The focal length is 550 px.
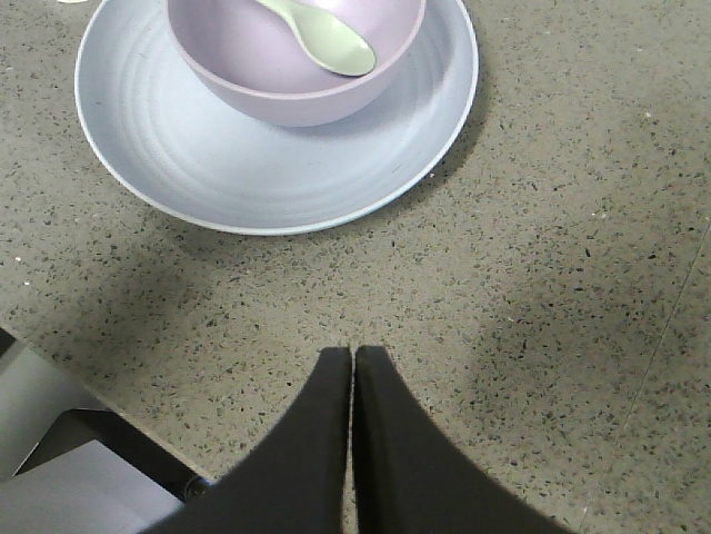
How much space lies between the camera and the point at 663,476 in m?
0.247

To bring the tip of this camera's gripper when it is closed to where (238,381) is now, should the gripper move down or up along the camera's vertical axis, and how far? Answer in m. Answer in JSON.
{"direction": "down", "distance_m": 0.033}

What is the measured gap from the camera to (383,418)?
3.43 inches

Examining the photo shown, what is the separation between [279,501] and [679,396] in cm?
25.5

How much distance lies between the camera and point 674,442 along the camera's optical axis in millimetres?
252

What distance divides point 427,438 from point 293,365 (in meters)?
0.192

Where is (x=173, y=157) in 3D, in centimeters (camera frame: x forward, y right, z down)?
(29.6, -9.6, -5.0)

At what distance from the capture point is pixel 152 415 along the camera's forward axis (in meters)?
0.263

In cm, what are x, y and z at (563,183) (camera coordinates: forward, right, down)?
(30.4, 11.5, -3.7)

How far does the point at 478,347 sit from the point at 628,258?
93mm

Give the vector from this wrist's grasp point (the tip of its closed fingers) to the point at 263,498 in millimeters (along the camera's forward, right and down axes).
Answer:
(-55, -11, -1)

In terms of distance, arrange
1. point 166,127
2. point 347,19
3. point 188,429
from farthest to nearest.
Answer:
point 347,19 → point 166,127 → point 188,429

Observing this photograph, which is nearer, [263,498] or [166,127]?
[263,498]

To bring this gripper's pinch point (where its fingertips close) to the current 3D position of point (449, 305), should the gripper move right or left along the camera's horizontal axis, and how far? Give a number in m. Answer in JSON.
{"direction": "right", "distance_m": 0.048}

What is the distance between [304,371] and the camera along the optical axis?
0.267 metres

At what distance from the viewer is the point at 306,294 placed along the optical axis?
0.281m

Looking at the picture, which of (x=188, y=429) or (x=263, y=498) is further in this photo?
(x=188, y=429)

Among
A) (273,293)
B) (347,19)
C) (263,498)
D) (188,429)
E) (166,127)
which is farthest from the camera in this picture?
(347,19)

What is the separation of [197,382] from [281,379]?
0.041 m

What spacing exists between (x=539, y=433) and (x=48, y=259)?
0.850 ft

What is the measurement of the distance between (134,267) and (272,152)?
0.094m

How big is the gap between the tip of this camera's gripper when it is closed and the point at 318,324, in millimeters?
155

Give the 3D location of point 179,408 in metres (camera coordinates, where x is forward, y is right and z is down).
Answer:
(0.264, -0.083, 0.075)

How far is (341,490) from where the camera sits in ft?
0.223

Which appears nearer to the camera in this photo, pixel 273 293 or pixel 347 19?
pixel 273 293

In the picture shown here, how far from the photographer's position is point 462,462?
0.076 metres

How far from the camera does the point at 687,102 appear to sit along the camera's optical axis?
32.4 cm
